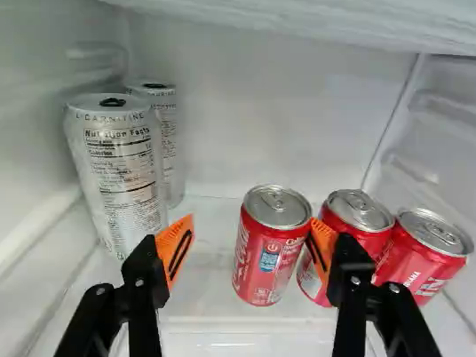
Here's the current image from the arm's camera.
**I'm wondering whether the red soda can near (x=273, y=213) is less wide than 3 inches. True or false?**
true

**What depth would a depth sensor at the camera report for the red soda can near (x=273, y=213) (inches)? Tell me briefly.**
The red soda can near (x=273, y=213) sits about 6.2 inches away.

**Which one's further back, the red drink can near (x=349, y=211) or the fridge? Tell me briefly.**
The fridge.

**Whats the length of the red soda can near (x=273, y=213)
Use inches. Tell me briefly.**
It's about 4.3 inches long.

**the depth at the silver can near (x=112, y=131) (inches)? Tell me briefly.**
Looks like 5.9 inches.

